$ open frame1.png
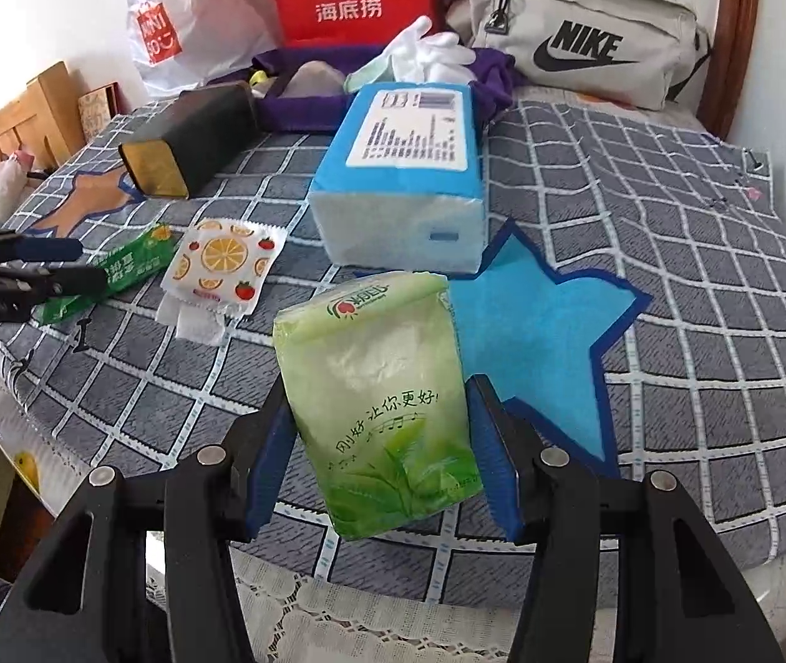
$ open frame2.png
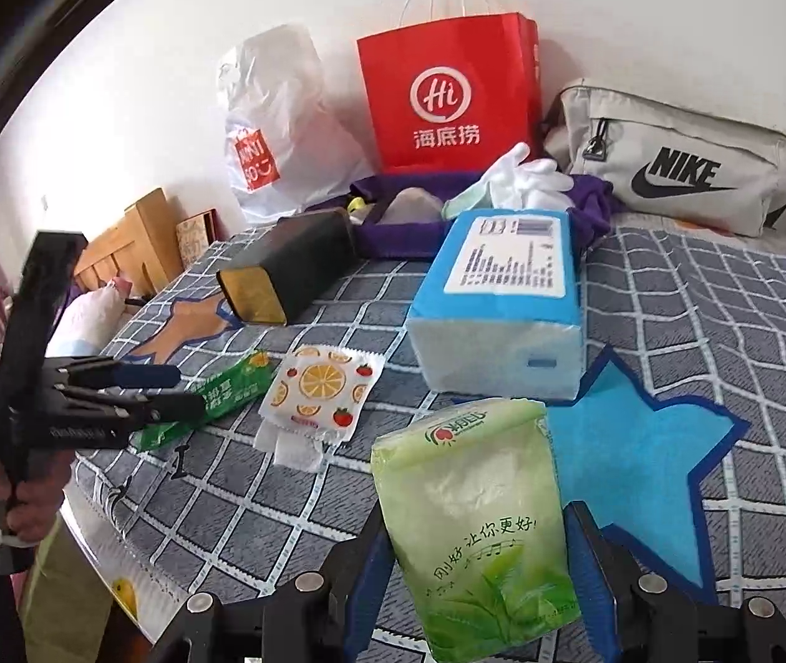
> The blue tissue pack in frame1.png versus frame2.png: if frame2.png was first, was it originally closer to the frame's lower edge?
yes
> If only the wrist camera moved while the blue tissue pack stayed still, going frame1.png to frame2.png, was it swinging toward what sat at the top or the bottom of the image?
the top
